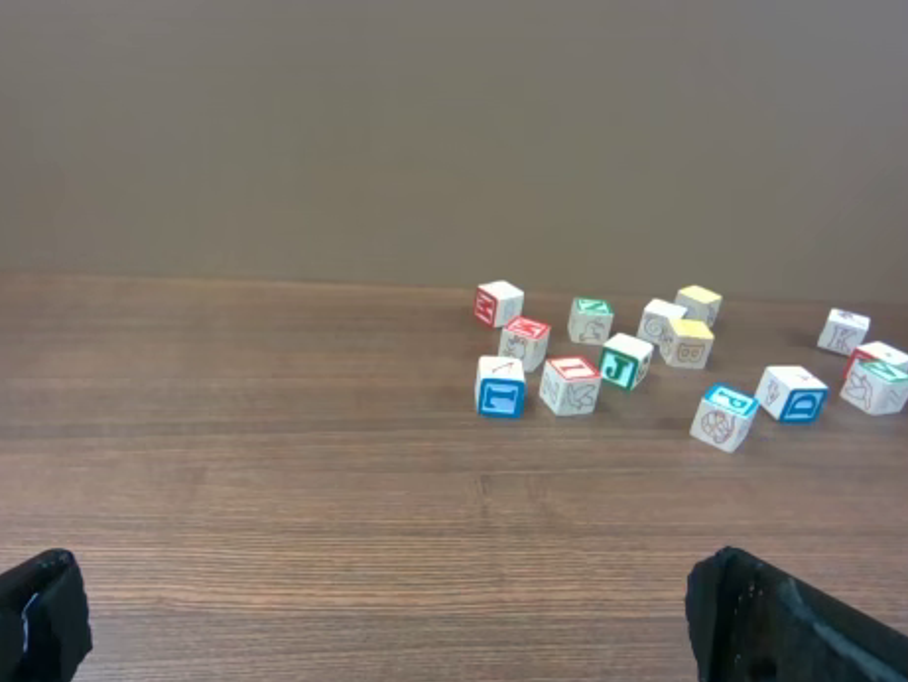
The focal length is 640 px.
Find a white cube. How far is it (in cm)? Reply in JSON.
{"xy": [570, 375], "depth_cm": 44.0}
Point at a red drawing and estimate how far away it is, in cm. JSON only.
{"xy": [715, 422], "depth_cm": 42.4}
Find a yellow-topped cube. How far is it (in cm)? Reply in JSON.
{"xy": [702, 302], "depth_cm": 57.3}
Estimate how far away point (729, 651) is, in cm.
9.1
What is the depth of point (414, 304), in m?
0.595
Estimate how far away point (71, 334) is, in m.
0.507
